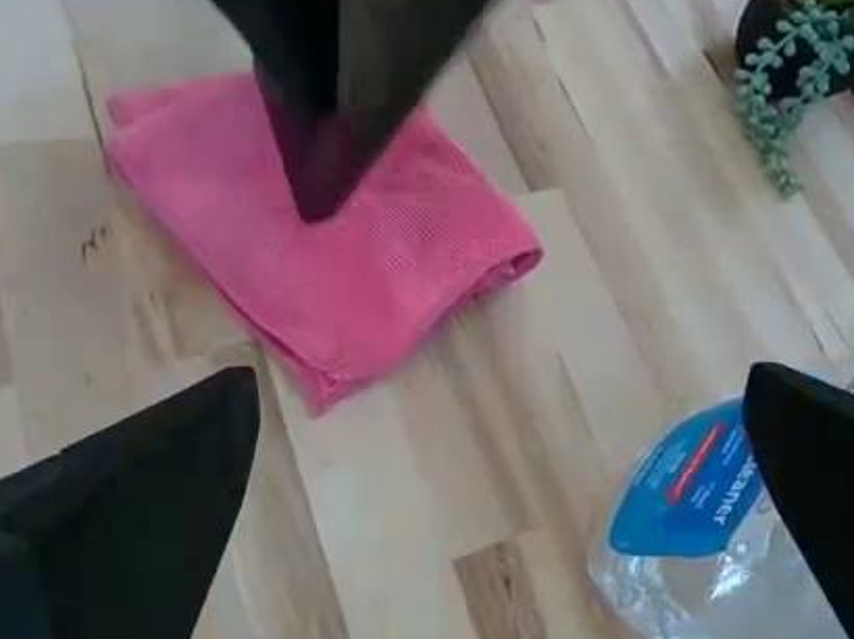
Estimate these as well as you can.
The phone at (340,32) lies to the gripper's left.
The axial distance from the jaws to the phone at (340,32) is 0.109 metres.
In this camera frame, the fingers aim at the phone at (340,32) once they move up.
